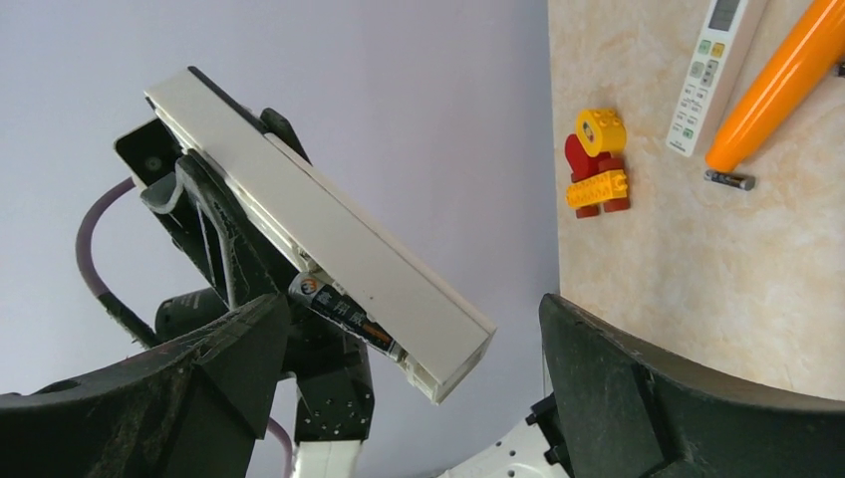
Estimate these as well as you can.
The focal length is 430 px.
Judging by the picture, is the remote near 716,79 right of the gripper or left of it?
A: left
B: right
B
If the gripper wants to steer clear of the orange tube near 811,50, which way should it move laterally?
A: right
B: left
B
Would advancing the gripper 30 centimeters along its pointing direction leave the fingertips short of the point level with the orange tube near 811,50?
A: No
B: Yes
A
